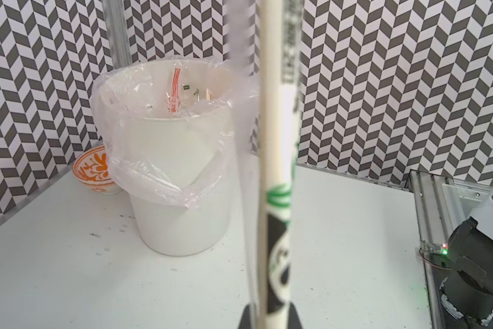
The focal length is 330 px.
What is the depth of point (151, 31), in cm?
72.1
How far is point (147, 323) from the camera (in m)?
0.43
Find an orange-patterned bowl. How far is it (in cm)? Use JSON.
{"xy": [89, 168], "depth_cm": 59.8}
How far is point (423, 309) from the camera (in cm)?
47.2
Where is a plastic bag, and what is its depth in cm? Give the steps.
Position in the image: (170, 146)
Opposite edges: (95, 123), (233, 137)
Apparent size = √((233 - 95)² + (137 - 123)²) = 139 px
Physical size ≈ 17.5 cm
Depth = focal length × physical size / apparent size = 330 × 17.5 / 139 = 41.5 cm
